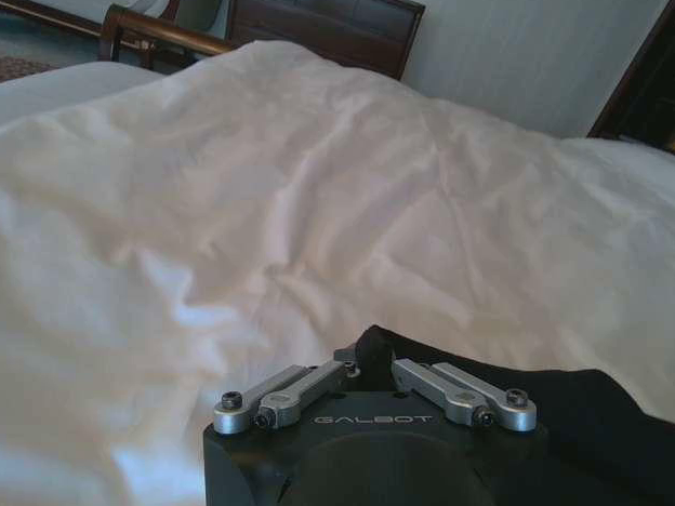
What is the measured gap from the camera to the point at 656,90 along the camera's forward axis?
9.207ft

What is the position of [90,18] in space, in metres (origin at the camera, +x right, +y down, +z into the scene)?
(-1.393, -1.321, 2.399)

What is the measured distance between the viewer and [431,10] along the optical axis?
2.893 metres

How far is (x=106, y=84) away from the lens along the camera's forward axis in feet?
3.566

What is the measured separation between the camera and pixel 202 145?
1.617ft

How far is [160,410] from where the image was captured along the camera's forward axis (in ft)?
0.698

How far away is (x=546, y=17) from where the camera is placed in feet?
9.430

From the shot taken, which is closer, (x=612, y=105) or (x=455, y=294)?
(x=455, y=294)

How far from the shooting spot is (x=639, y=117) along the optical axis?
2890 millimetres

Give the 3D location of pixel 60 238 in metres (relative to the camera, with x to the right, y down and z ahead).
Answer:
(-0.185, -0.010, 0.283)

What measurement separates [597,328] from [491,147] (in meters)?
0.598

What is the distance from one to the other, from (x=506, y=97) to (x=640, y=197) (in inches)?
101.06

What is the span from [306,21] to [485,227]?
2.479m

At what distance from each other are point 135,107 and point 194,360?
37.2cm

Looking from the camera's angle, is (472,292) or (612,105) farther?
(612,105)

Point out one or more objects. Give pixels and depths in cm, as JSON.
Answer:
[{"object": "white bed cover", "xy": [313, 187], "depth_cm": 48.7}]

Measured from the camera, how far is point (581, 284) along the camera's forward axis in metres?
0.474

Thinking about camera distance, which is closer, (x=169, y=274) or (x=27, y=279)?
(x=27, y=279)
